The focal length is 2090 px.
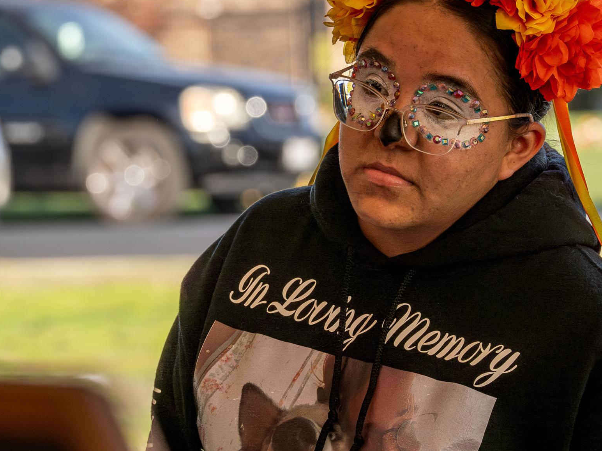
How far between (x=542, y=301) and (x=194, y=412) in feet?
2.44

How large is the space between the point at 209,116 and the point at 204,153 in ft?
1.17

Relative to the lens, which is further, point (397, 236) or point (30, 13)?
point (30, 13)

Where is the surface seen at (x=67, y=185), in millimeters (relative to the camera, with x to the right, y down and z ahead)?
(-1981, -341, 17740)

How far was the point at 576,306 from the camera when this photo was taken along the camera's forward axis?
280 cm

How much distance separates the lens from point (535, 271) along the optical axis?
115 inches

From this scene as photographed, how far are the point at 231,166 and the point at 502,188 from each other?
13954 millimetres

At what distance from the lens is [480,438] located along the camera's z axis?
2.76m

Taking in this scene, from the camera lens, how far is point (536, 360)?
277 centimetres

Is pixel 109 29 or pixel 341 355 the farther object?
pixel 109 29

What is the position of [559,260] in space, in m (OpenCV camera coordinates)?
(0.36, 0.05, 2.92)

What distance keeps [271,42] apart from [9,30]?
1266 centimetres

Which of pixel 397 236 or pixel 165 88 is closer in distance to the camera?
pixel 397 236

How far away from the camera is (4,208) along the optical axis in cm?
2045

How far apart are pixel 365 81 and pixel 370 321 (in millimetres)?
363

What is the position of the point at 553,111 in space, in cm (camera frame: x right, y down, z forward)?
(40, -18, 329)

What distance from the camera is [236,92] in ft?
56.5

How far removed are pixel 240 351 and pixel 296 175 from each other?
1420 centimetres

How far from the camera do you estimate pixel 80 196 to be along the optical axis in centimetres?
2113

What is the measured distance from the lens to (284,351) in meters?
3.13

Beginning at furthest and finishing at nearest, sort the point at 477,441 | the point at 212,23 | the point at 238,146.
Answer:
the point at 212,23 → the point at 238,146 → the point at 477,441

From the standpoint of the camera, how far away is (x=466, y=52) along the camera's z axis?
9.93 feet

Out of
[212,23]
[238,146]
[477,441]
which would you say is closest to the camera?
[477,441]
